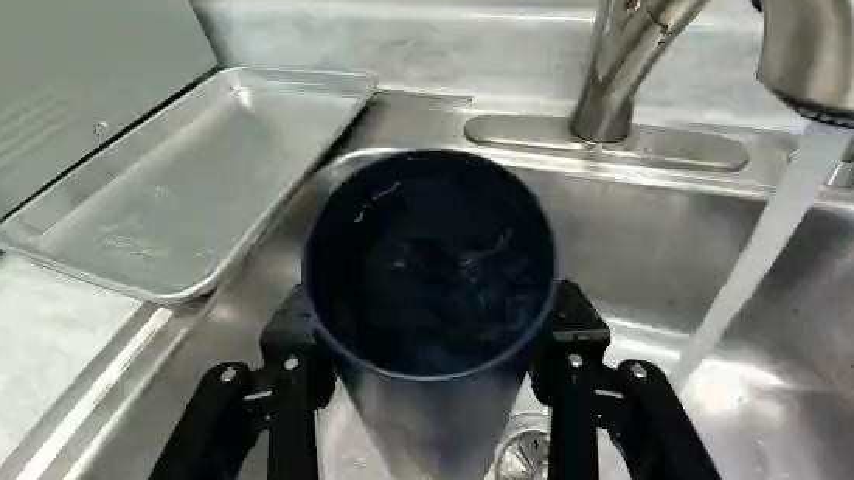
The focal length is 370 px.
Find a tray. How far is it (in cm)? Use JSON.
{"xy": [191, 185], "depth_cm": 36.3}
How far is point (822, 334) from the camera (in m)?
0.337
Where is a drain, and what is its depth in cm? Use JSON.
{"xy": [519, 471], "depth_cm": 36.1}
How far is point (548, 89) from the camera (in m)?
0.428
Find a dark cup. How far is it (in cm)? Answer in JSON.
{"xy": [432, 278], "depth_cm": 16.9}
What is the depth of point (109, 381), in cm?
23.7
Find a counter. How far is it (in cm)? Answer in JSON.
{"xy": [20, 347], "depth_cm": 26.5}
